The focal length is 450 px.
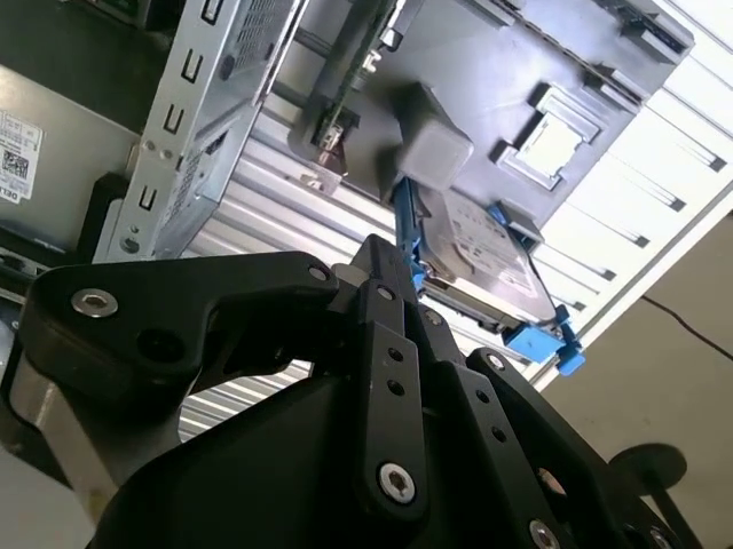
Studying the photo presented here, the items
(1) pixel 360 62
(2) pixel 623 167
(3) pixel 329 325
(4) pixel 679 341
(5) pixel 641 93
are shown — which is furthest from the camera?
(4) pixel 679 341

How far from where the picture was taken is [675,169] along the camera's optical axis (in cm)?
36.0

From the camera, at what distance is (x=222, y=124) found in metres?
0.227

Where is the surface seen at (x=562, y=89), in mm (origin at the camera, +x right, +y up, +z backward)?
(140, 131, -319)

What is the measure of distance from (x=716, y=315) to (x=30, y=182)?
5.845 ft

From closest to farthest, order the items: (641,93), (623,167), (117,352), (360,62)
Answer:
(117,352), (360,62), (641,93), (623,167)

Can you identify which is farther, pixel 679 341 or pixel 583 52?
pixel 679 341

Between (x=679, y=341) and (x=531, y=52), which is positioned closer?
(x=531, y=52)

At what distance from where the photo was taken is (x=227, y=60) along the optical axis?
176 mm

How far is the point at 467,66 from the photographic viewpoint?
0.314m

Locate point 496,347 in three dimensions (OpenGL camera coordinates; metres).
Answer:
(0.132, -0.074, -0.456)

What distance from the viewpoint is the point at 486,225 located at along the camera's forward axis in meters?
0.329

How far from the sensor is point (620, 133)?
33.7 cm

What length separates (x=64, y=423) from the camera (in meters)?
0.066

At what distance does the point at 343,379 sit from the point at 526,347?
18.9cm

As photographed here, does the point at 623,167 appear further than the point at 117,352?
Yes

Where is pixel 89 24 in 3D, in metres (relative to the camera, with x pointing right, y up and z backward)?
(-0.164, 0.148, -0.267)

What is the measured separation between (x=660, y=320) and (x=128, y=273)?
67.15 inches

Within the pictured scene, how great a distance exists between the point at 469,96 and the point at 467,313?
17.0 centimetres

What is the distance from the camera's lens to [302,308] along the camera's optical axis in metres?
0.104

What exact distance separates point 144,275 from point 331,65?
0.919 feet

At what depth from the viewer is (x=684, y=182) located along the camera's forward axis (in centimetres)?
36.6

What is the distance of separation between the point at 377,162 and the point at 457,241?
112mm
